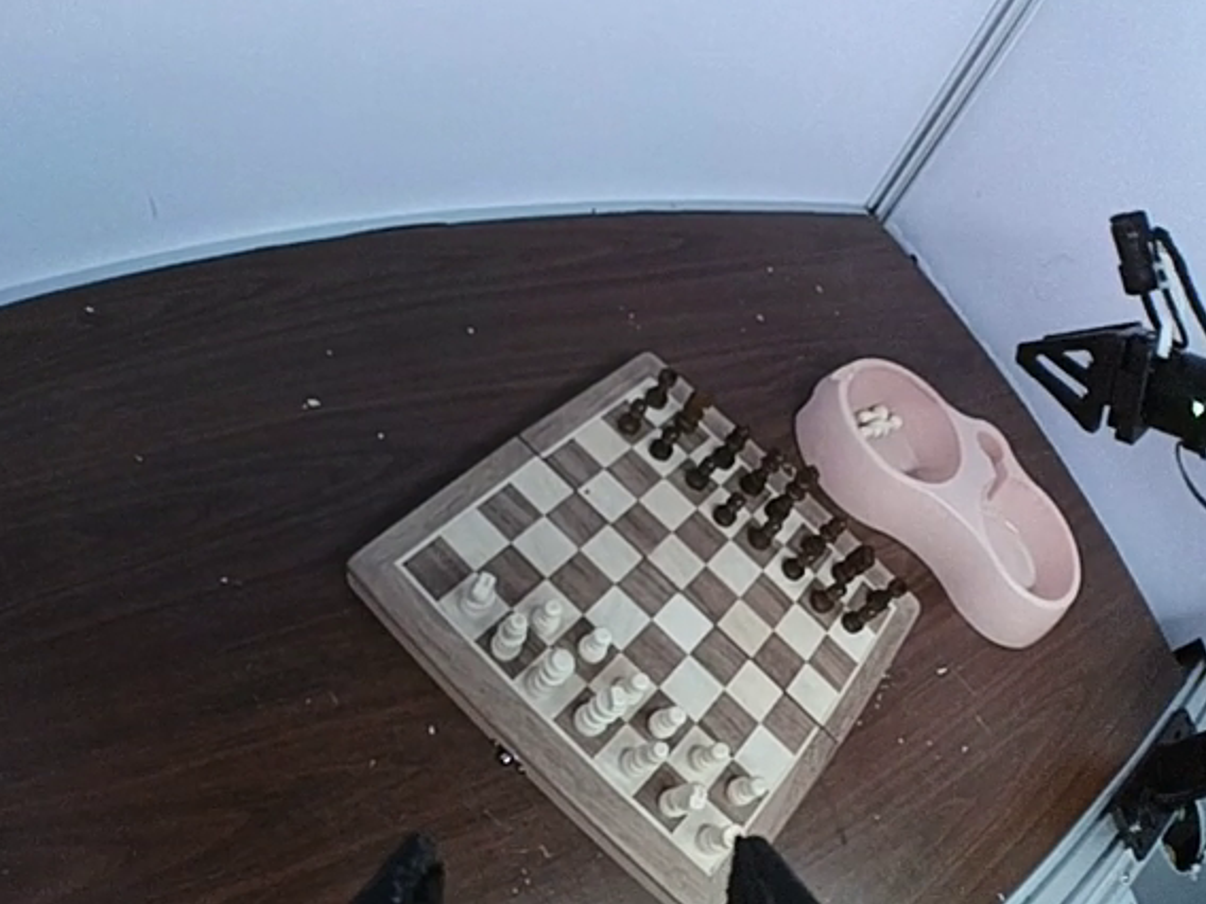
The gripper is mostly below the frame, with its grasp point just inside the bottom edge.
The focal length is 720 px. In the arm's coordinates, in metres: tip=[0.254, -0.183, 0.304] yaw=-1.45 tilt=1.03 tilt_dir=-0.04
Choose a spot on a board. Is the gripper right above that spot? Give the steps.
Board: at (576, 520)
Spot straight below the gripper: (438, 902)
Error right in the image ≈ 0.065 m
Error up in the image ≈ 0.231 m
Image right, in the arm's axes = (cos(yaw), sin(yaw)) = (cos(-1.45), sin(-1.45)) = (0.121, -0.993)
Image up, in the arm's axes = (-sin(yaw), cos(yaw)) = (0.993, 0.121)
Move = error right × image right + error up × image up = 0.065 × (0.121, -0.993) + 0.231 × (0.993, 0.121) = (0.237, -0.037) m
Goal = tip + move = (0.254, -0.183) + (0.237, -0.037) = (0.491, -0.220) m
Length of the move = √(0.237² + (-0.037)²) = 0.240 m
Lined up (within 0.02 m)? 0.240 ≥ 0.02, so no
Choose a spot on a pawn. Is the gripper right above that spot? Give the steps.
Pawn: at (727, 510)
Spot straight below the gripper: (438, 902)
Error right in the image ≈ 0.165 m
Error up in the image ≈ 0.248 m
Image right, in the arm's axes = (cos(yaw), sin(yaw)) = (cos(-1.45), sin(-1.45)) = (0.121, -0.993)
Image up, in the arm's axes = (-sin(yaw), cos(yaw)) = (0.993, 0.121)
Move = error right × image right + error up × image up = 0.165 × (0.121, -0.993) + 0.248 × (0.993, 0.121) = (0.266, -0.134) m
Goal = tip + move = (0.254, -0.183) + (0.266, -0.134) = (0.520, -0.317) m
Length of the move = √(0.266² + (-0.134)²) = 0.298 m
Lined up (within 0.02 m)? 0.298 ≥ 0.02, so no
